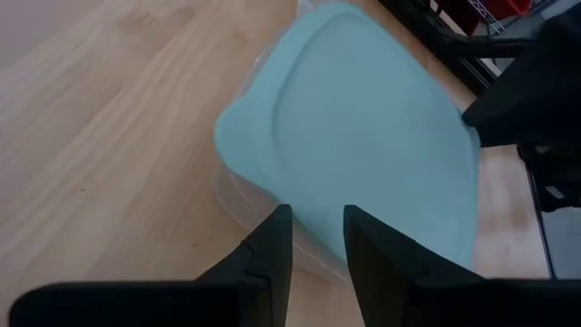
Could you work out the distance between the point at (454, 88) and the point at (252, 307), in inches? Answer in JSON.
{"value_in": 19.4}
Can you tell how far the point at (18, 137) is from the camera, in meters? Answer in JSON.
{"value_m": 0.134}
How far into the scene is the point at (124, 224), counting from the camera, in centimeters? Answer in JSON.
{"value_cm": 14.4}
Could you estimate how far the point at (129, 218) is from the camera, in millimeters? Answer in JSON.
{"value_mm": 147}
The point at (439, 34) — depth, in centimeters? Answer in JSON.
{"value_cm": 43.5}
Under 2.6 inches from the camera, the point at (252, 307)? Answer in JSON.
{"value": true}
